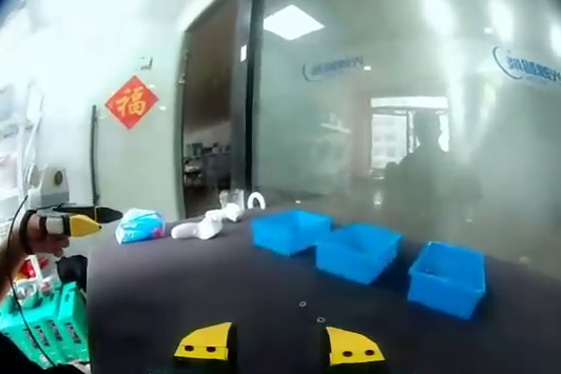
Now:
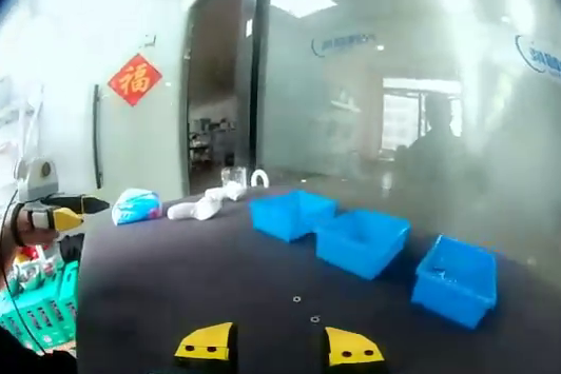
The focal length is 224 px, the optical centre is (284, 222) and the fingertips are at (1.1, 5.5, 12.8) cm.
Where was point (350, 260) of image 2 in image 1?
[348, 269]
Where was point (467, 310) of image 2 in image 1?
[460, 302]
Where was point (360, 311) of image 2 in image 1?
[359, 311]
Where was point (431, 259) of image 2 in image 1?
[423, 261]
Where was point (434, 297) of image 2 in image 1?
[428, 294]
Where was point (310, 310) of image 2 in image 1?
[314, 313]
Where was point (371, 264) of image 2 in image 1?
[368, 271]
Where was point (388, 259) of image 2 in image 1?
[383, 266]
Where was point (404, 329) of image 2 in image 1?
[402, 323]
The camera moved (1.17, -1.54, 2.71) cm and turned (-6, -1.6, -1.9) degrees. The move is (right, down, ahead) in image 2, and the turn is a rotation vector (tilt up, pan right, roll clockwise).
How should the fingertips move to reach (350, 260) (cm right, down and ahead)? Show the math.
Match in image 1: (348, 269)
Lens distortion: small
Corrected for the turn = (348, 269) rotated by (6, 1.6, 1.9) degrees = (352, 247)
Parallax in y = 247 - 260 = -13 px
Pixels from centre = 247 - 222 = 25 px
Depth = (focal length * move down - pixels from centre * move ahead) / parallax = (224 * (-1.54) - 25 * 2.71) / (-13) = (-344.96 - 67.75) / (-13) = -412.71 / (-13) = 31.7 cm
Right of the camera: about 9.8 cm
Down from the camera: about 5.6 cm
From the fingertips = (right, down, depth) - fingertips = (9.8, 5.6, 31.7) - (1.1, 5.5, 12.8) = (8.7, 0.1, 18.9) cm
Would the fingertips close on that exact spot? no
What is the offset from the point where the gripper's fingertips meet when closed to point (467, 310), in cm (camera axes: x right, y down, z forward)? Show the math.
Match in image 1: (460, 302)
Lens distortion: too large to triangulate
Depth: about 18.8 cm
Right of the camera: about 22.3 cm
Down from the camera: about 10.7 cm
From the fingertips = (right, down, depth) - fingertips = (22.3, 10.7, 18.8) - (1.1, 5.5, 12.8) = (21.2, 5.2, 6.0) cm
Would the fingertips close on that exact spot? no
